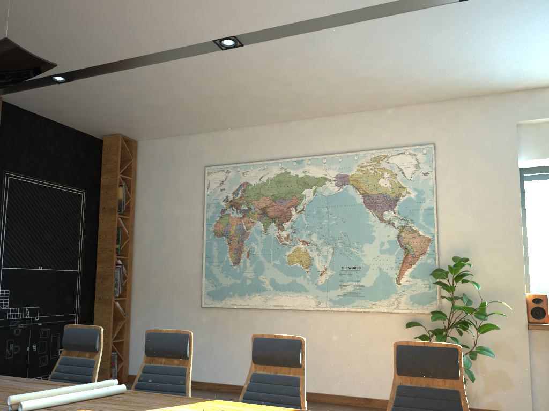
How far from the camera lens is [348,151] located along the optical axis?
6.22 metres

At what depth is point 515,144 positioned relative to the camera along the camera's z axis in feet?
17.9

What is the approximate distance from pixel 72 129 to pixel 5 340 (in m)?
3.05

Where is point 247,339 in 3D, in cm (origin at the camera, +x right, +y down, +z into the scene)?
(-36, 153, 646)

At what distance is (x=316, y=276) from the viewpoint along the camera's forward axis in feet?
20.2

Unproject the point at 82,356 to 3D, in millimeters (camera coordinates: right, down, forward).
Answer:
(-1548, 1038, 3824)

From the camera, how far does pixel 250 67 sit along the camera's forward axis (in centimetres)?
496

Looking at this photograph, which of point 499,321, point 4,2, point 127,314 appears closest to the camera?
point 4,2

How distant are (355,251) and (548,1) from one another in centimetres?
328

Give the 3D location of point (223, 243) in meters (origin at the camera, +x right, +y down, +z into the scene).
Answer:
(-0.73, 0.23, 6.75)

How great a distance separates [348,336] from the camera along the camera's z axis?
594cm

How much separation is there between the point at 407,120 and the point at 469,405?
3450 mm

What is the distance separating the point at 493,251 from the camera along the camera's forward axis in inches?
213

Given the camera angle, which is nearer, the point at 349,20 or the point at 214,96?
the point at 349,20

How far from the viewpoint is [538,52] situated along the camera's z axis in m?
4.59

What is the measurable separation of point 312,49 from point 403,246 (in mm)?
2601

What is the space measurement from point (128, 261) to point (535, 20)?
5.94 m

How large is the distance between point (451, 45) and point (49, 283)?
5.69 meters

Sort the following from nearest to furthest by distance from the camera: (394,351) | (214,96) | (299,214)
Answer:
(394,351)
(214,96)
(299,214)

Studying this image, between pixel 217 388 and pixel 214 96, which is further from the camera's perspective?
pixel 217 388

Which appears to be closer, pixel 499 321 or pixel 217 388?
pixel 499 321

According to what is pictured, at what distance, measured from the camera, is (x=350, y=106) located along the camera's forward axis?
6033 mm

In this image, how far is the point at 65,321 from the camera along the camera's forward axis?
668 centimetres
